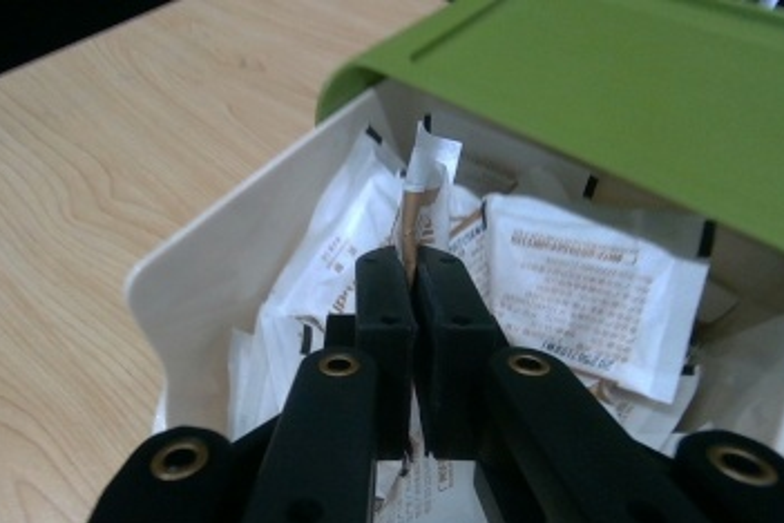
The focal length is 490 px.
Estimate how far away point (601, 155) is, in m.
0.12
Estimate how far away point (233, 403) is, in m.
0.16
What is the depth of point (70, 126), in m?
0.35
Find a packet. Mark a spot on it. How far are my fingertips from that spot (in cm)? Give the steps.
Where the fingertips would meet: at (395, 296), depth: about 11.2 cm
Packet: at (599, 269), depth: about 13.8 cm
Ahead = object depth - fingertip depth = 13.8 - 11.2 = 2.6 cm
Right of the fingertips: about 6.0 cm
Down from the fingertips: about -0.6 cm
Total distance = sqrt(ahead^2 + right^2 + down^2) = sqrt(2.6^2 + 6.0^2 + (-0.6)^2) = 6.6 cm
